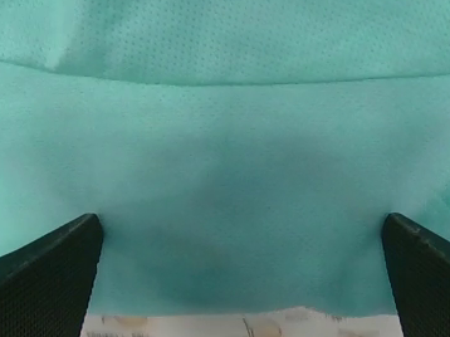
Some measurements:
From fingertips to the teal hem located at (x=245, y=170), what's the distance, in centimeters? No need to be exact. 2cm
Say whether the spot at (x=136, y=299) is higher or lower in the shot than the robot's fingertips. lower
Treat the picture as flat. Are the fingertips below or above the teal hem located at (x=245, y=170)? below
